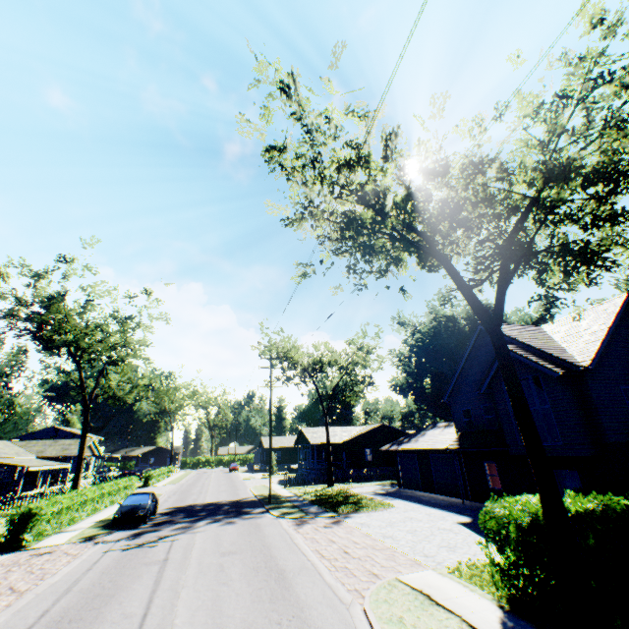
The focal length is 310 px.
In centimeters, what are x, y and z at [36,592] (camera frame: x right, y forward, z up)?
(-891, 1009, -891)

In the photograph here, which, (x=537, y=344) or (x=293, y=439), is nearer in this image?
(x=537, y=344)

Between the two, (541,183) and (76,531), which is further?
(76,531)

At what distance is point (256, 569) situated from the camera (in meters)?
11.1

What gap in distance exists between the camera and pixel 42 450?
4250 cm

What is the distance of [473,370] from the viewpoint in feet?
73.6

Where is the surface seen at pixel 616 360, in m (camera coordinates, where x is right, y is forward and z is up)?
(15.87, 16.52, -2.40)

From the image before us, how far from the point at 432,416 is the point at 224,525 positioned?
4845cm

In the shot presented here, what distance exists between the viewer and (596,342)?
53.3ft

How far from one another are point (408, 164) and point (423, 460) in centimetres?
2459

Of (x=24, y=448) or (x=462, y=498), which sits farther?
(x=24, y=448)

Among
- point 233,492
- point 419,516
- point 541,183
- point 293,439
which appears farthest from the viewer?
point 293,439

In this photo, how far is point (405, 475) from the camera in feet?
97.7

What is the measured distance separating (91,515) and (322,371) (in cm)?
2603

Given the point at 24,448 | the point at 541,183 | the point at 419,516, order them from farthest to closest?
the point at 24,448
the point at 419,516
the point at 541,183

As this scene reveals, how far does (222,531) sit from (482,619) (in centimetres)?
1376

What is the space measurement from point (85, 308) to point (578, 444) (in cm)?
3993

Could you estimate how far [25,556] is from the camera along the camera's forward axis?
45.6 feet

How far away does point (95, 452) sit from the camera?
49906 mm

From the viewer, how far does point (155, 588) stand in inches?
393

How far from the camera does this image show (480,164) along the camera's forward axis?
11.9 metres

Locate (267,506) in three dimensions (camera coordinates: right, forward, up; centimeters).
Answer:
(-341, 2297, -1403)

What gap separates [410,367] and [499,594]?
49531mm
